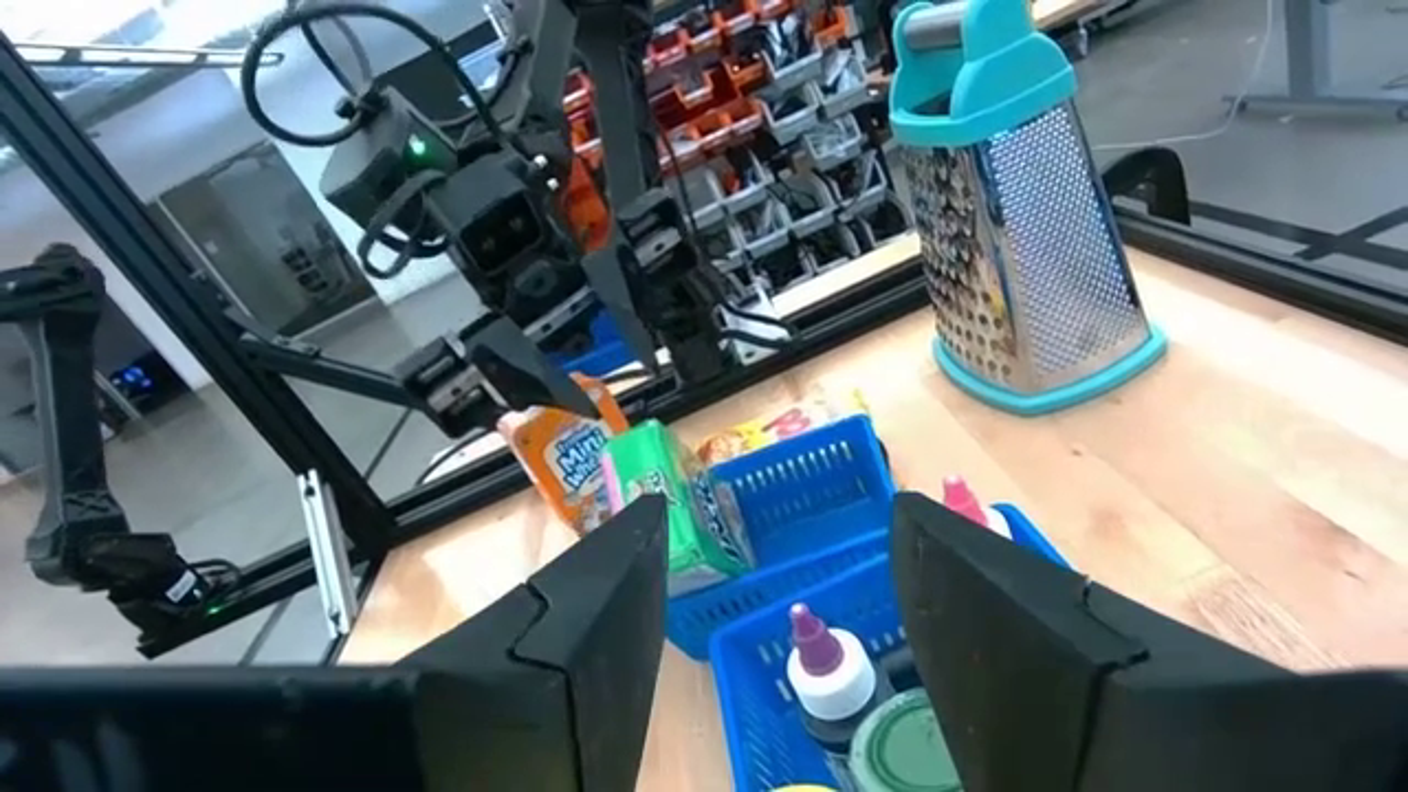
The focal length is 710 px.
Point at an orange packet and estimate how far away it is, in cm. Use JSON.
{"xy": [555, 438], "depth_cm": 48.6}
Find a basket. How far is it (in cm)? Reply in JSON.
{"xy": [815, 485], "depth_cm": 42.9}
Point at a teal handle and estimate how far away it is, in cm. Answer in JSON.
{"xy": [1004, 75], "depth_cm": 37.6}
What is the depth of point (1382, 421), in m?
0.339
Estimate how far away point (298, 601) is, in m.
0.679
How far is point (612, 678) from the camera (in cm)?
7.0
